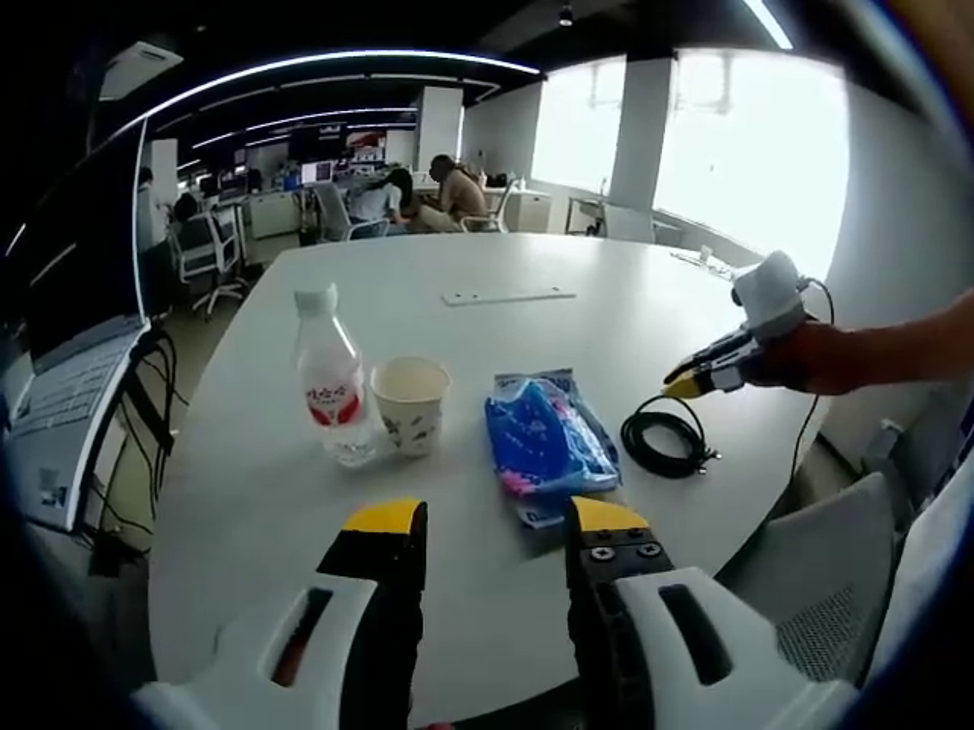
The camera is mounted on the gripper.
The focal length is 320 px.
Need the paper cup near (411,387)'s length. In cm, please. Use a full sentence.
Judging from the image, the paper cup near (411,387) is about 9 centimetres long.
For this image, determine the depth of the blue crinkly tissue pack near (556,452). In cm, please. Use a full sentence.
The distance between the lens and the blue crinkly tissue pack near (556,452) is 29 centimetres.
